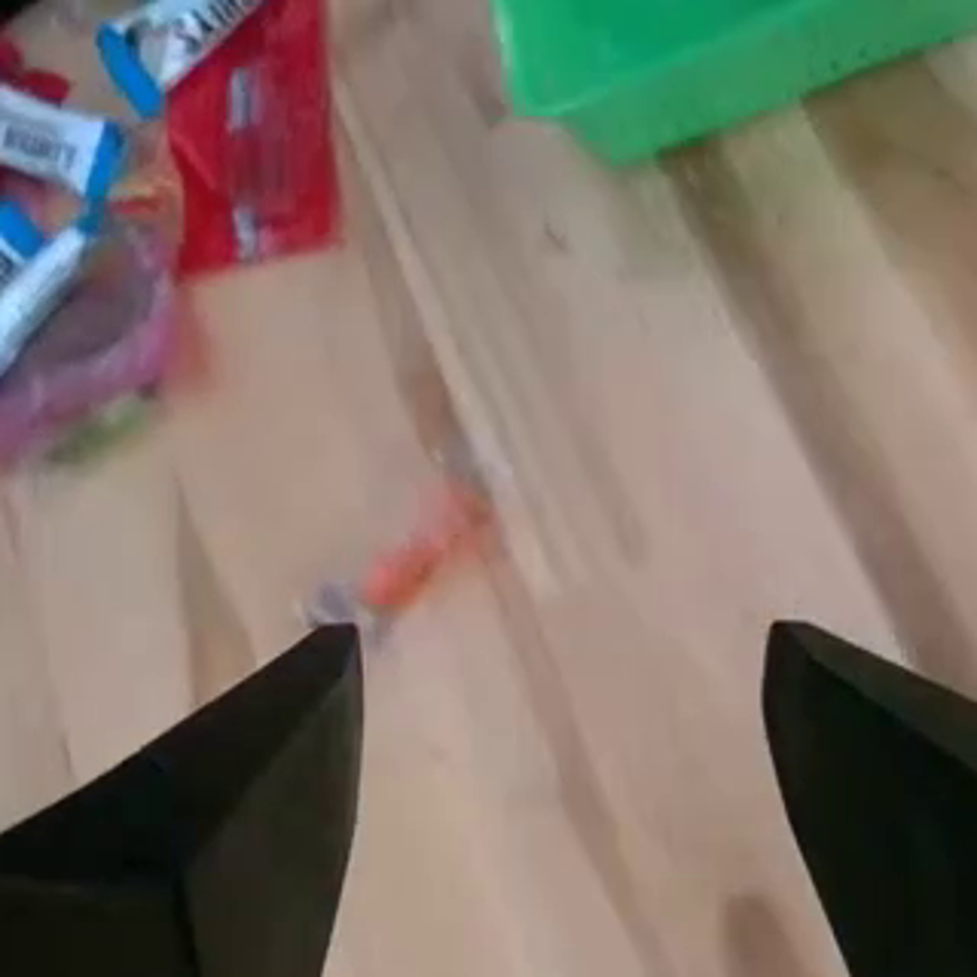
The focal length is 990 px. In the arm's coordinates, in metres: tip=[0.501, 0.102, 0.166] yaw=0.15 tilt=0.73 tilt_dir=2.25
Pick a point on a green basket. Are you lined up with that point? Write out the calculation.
Green basket: at (813, 1)
Where the gripper would land if lowered vertically: (794, 713)
Offset right in the picture ≈ 0.025 m
Offset up in the picture ≈ 0.169 m
Picture right, in the arm's axes = (cos(yaw), sin(yaw)) = (cos(0.15), sin(0.15)) = (0.989, 0.149)
Picture up, in the arm's axes = (-sin(yaw), cos(yaw)) = (-0.149, 0.989)
Move = offset right × picture right + offset up × picture up = 0.025 × (0.989, 0.149) + 0.169 × (-0.149, 0.989) = (0.000, 0.171) m
Goal = tip + move = (0.501, 0.102) + (0.000, 0.171) = (0.501, 0.273) m
Length of the move = √(0.000² + 0.171²) = 0.171 m
Lined up (within 0.02 m)? 0.171 ≥ 0.02, so no
